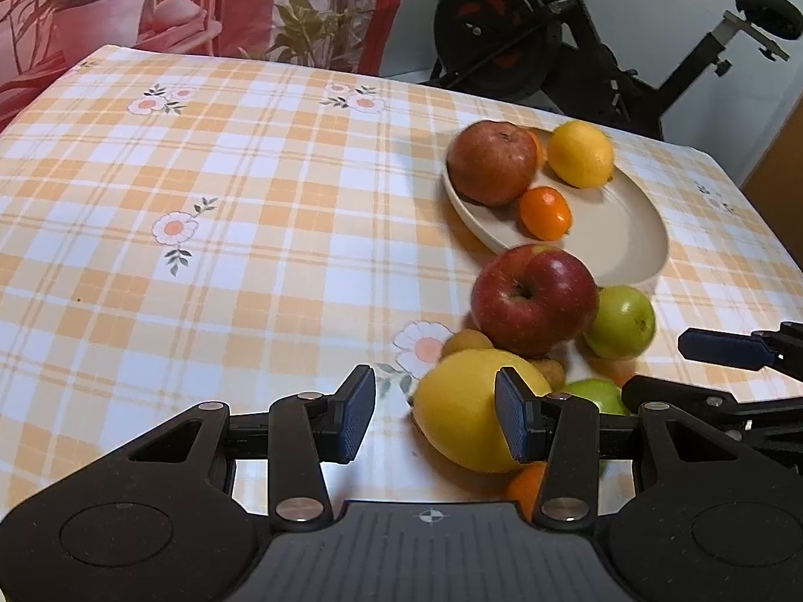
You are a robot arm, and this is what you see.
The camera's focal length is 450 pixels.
Query: Check whether the shiny red apple @ x=533, y=298 measures more than 5 inches from side to side. (Y/N)
Result: N.
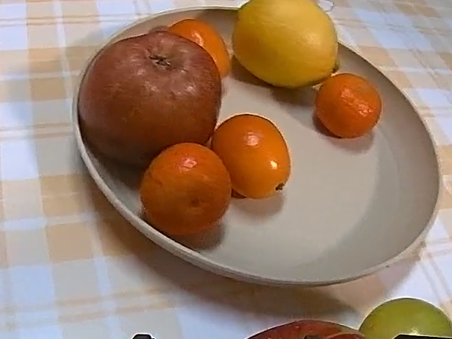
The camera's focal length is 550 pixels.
Query: Check whether the red apple @ x=149, y=93 measures more than 6 inches from side to side. (Y/N)
Result: N.
